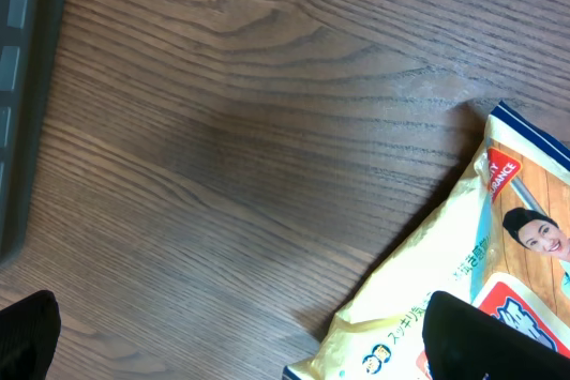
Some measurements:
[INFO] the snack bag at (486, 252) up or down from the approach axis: down
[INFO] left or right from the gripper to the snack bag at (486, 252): right
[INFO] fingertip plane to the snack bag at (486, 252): 8.1 centimetres
